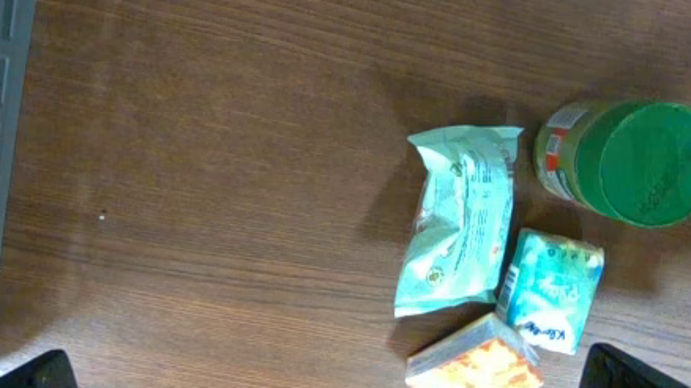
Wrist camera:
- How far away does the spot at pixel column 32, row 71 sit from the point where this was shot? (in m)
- 0.319 m.
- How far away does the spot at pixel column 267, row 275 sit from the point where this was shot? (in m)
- 0.353 m.
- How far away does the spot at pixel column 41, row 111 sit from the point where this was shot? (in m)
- 0.324 m.
